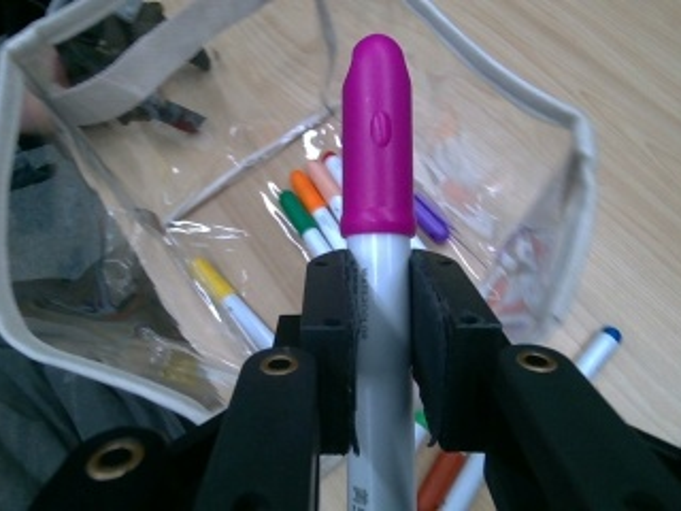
Query: Picture this frame reflected across its vertical center line. On which side of the magenta-capped marker at <375, 111>, right or left, does the blue-capped marker at <601, 345> land?
Result: left
Query: If the magenta-capped marker at <375, 111> is ranked as less distant from the camera than the blue-capped marker at <601, 345>, is that ranking wrong or correct?
Result: correct
Query: Suppose I mirror this picture across its horizontal axis. Would the blue-capped marker at <601, 345> then appear on the right or left?
Result: right
